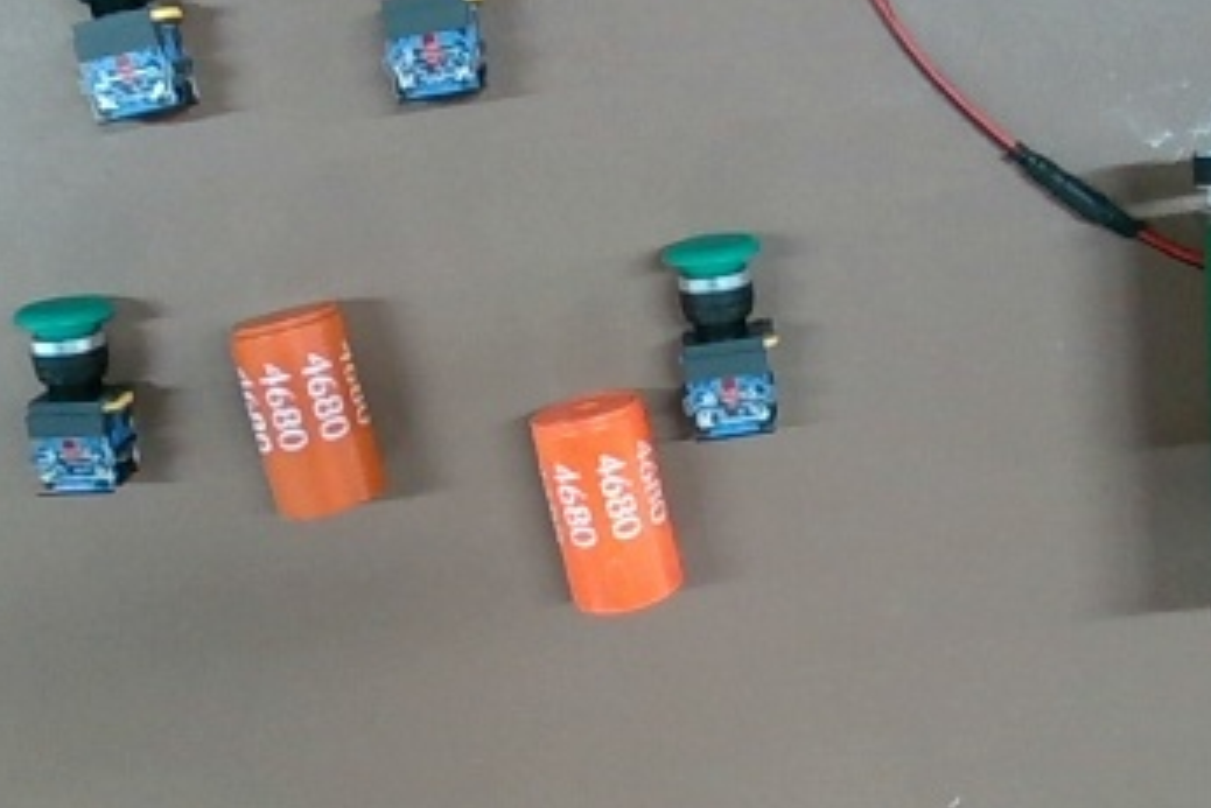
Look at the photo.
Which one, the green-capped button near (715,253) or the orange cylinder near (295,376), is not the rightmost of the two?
the orange cylinder
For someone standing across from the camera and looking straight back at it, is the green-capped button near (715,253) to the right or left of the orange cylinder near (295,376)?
left
